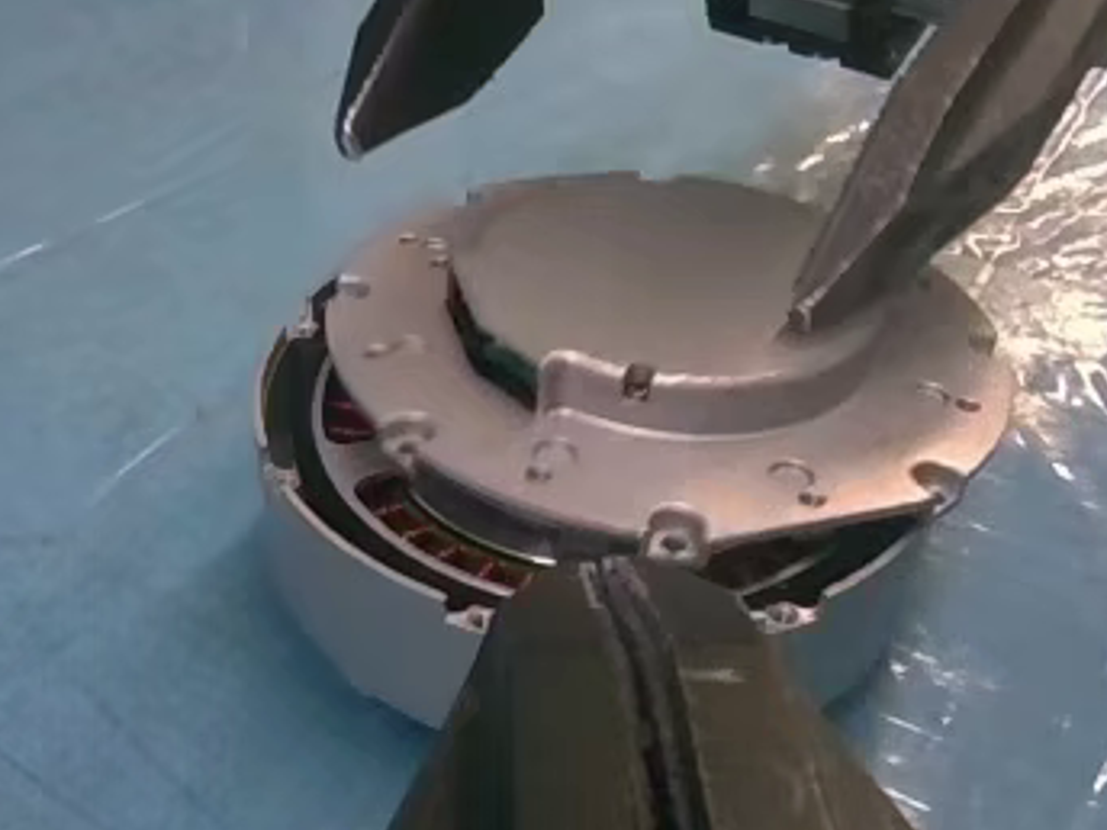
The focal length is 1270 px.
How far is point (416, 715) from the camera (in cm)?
15.7
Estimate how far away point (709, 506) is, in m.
0.143
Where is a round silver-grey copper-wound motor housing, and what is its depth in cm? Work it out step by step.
Location: (558, 368)
Endpoints: (264, 461), (1006, 424)
Apparent span = sqrt((1006 - 264)^2 + (461 - 424)^2) = 743 px
True span: about 9.1 cm
Distance = focal length * true span / apparent span = 1270 * 9.1 / 743 = 15.6 cm
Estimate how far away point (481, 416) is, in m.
0.153
